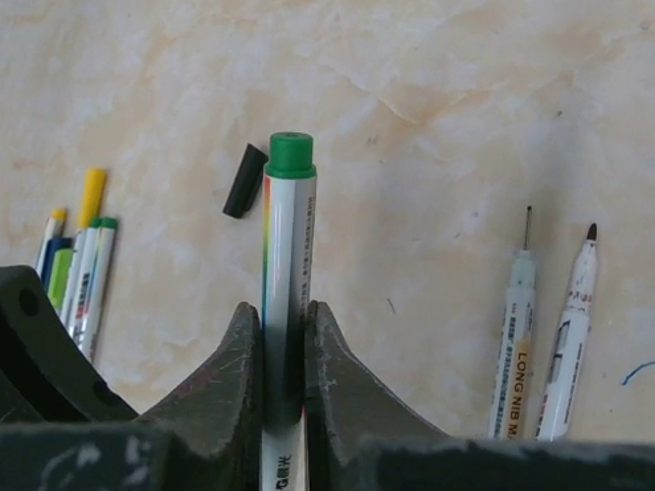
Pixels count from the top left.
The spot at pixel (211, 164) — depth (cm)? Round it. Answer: 34
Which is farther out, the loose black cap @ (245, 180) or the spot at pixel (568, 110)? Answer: loose black cap @ (245, 180)
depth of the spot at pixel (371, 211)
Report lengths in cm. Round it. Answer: 28
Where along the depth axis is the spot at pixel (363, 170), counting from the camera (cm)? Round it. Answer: 29
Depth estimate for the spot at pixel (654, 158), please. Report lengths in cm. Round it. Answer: 23
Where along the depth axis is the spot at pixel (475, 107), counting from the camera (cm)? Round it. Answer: 27
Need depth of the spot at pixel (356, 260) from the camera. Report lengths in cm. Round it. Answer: 28
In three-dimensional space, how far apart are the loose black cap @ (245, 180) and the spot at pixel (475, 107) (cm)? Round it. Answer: 13
